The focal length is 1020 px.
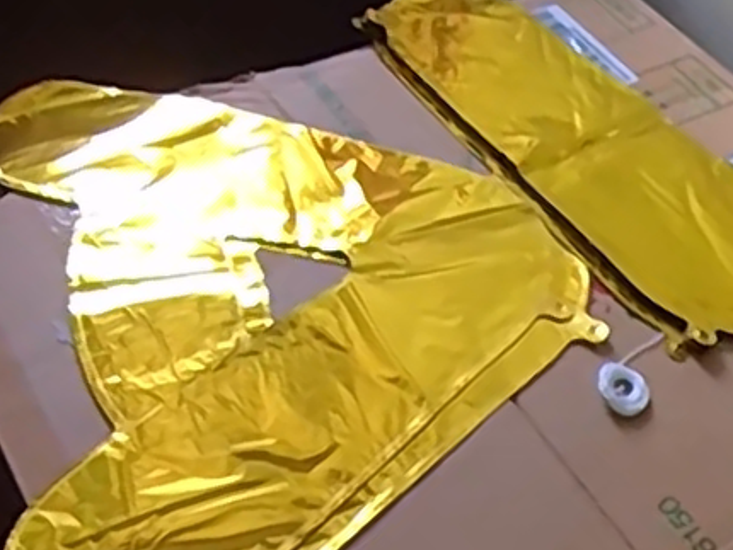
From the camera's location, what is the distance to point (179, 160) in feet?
2.134

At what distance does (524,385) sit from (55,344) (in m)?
0.260

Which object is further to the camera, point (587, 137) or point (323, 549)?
point (587, 137)

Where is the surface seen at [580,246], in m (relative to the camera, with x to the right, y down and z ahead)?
(0.132, -0.018, 0.643)

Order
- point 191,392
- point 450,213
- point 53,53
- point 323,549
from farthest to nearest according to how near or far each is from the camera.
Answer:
point 53,53 > point 450,213 > point 191,392 > point 323,549

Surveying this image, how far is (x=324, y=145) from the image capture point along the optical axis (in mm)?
679

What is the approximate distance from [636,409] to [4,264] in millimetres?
368

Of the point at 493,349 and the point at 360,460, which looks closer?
the point at 360,460

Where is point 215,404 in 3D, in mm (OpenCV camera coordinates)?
(-81, 69, 541)

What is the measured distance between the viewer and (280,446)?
0.527 meters

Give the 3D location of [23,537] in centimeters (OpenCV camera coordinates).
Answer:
(-16.7, 12.7, 48.3)

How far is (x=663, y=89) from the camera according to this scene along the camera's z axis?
0.764m

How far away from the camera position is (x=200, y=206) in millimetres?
622

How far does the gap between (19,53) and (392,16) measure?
1.357 feet

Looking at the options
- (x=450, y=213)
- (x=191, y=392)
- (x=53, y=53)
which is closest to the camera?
(x=191, y=392)

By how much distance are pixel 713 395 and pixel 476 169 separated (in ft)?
0.688

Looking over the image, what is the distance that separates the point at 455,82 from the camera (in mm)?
736

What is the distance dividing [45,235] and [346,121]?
22.5cm

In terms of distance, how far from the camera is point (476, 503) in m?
0.518

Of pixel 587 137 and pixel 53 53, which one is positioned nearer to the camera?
pixel 587 137

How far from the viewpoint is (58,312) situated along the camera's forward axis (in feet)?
1.853

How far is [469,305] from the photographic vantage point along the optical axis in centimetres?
60.0

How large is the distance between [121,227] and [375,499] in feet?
0.764
